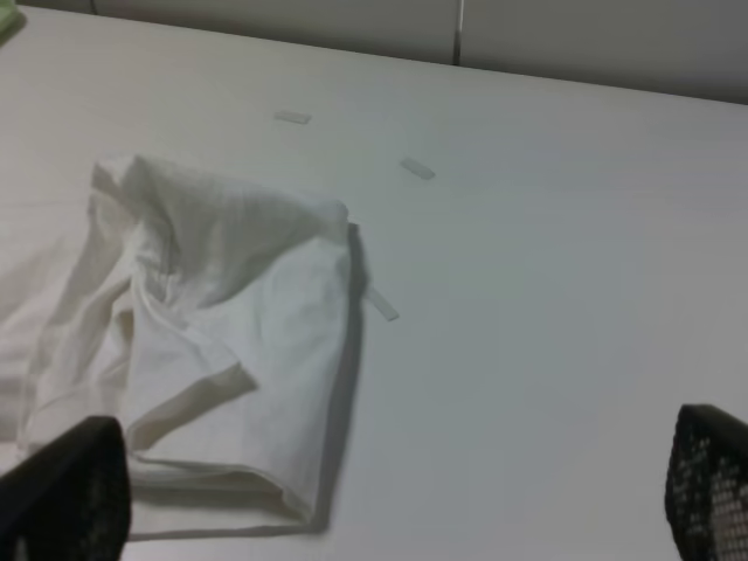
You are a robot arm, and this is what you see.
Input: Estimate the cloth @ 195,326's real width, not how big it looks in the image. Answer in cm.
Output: 19 cm
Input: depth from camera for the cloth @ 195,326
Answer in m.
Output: 0.43 m
